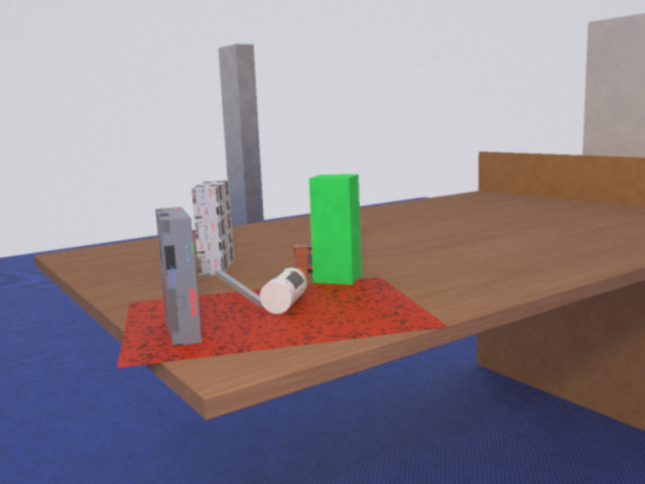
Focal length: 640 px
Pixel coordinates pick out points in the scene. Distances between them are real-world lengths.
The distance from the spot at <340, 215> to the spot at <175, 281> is 0.37 m.
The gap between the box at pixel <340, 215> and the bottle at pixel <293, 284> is 0.05 m.
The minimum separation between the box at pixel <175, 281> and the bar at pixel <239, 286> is 0.11 m.
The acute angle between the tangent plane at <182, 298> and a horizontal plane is 90 deg.
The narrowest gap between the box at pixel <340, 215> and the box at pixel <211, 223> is 0.20 m.
